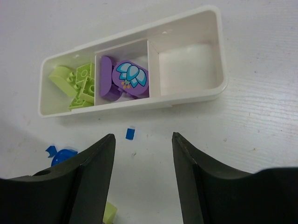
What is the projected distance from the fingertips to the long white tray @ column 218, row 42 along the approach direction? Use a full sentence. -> The fingertips would draw level with the long white tray @ column 218, row 42 after a forward move of 9 cm.
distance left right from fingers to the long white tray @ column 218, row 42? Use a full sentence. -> Laterally, the long white tray @ column 218, row 42 lies away from the gripper tips by 7 cm right.
